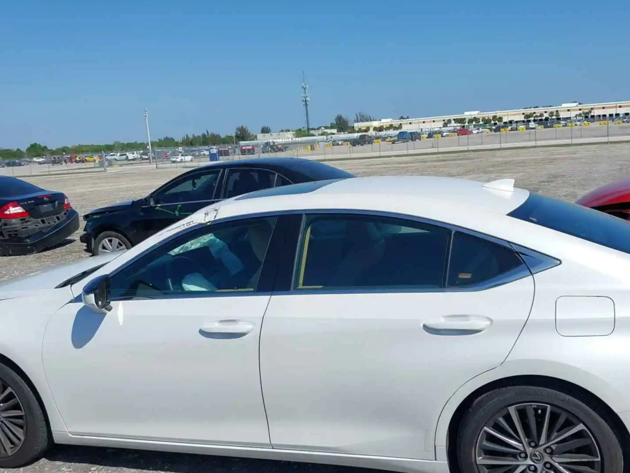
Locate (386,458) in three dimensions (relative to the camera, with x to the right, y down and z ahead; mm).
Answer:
(358, 1115, 3288)

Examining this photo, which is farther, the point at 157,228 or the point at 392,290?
the point at 157,228

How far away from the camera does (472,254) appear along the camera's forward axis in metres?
3.19

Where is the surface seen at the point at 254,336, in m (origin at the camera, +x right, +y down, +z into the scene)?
(-0.31, 0.51, 3.35)

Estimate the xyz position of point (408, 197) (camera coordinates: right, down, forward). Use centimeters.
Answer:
(50, -21, 349)

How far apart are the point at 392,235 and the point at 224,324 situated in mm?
983

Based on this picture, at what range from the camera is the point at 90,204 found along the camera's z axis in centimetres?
2108

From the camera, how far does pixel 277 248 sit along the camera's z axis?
11.6 ft

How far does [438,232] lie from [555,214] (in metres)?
0.77

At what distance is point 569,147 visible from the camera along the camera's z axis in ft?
126

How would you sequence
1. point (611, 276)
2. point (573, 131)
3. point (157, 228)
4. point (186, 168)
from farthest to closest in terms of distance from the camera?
point (573, 131) > point (186, 168) > point (157, 228) > point (611, 276)

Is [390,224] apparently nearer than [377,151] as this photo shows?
Yes

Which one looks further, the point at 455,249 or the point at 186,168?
the point at 186,168

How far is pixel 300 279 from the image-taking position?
135 inches

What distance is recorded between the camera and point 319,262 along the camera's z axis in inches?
136

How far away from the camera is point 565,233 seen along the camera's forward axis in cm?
322

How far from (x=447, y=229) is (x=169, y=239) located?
155cm

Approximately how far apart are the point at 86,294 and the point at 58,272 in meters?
1.12

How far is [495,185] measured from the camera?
396 cm

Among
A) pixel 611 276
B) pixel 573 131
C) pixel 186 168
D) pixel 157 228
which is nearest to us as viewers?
pixel 611 276

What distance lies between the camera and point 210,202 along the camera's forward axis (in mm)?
9369

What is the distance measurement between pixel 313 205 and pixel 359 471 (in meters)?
1.56

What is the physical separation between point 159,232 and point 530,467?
2.36m
